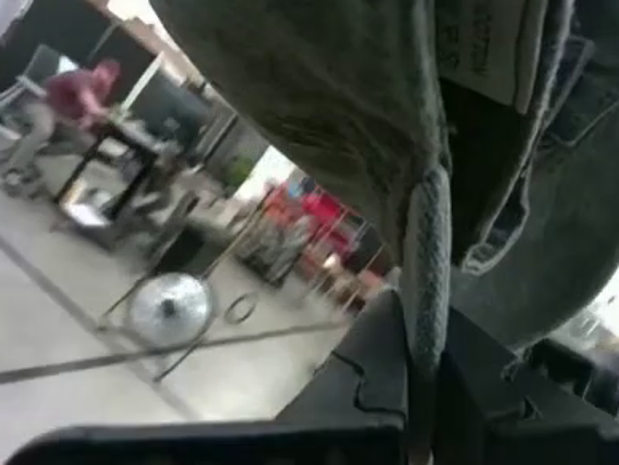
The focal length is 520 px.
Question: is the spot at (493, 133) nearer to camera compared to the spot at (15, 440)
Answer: yes

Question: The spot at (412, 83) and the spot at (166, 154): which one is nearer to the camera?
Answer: the spot at (412, 83)

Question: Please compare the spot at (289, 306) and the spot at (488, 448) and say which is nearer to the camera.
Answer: the spot at (488, 448)

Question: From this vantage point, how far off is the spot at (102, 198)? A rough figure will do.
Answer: 4.8 meters

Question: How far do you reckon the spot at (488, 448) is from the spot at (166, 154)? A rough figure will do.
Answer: 4.6 meters

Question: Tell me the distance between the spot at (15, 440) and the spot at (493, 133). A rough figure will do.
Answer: 2.5 meters

